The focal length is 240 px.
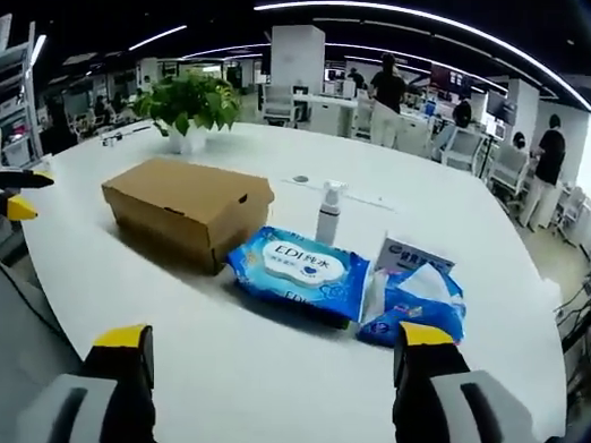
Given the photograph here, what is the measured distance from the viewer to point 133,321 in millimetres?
234

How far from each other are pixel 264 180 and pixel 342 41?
6.547 metres

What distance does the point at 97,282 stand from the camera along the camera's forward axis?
0.270 metres

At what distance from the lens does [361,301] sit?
0.257 meters

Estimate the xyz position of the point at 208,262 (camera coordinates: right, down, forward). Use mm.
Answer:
(-119, 57, 312)

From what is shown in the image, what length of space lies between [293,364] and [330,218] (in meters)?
0.197

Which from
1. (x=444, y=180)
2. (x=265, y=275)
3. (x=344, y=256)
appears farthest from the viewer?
(x=444, y=180)

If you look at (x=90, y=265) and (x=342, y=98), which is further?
(x=342, y=98)

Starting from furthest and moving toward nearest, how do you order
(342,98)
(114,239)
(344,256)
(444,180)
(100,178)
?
(342,98), (444,180), (100,178), (114,239), (344,256)

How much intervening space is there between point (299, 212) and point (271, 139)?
1.859 ft

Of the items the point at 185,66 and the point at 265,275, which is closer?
the point at 265,275

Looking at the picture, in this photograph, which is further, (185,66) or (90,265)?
(185,66)

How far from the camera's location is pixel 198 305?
0.905 feet

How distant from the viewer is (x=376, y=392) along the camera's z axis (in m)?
0.197

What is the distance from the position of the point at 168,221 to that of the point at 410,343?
31.9 centimetres

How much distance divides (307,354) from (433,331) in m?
0.186

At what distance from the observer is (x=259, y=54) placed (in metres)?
4.849

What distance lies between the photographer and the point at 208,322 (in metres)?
0.258

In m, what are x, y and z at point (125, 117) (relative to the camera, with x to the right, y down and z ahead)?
(-3.776, -2.399, 3.989)

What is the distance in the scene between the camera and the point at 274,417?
0.564 feet

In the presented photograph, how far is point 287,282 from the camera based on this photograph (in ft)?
0.890

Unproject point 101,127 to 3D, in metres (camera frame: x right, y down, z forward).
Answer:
(-4.462, -2.249, 3.868)

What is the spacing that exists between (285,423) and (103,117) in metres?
6.506
